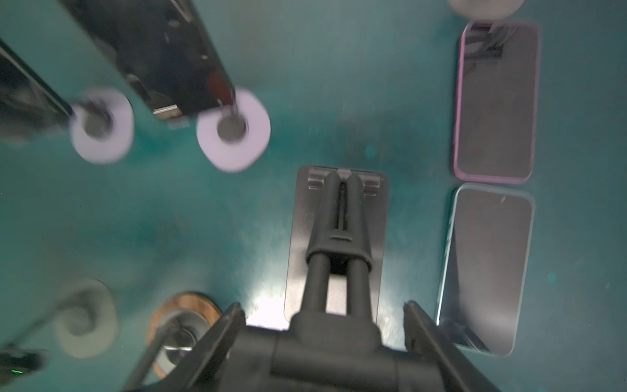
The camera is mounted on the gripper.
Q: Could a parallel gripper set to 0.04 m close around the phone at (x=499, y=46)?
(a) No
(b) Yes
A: a
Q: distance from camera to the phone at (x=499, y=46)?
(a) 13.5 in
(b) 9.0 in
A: b
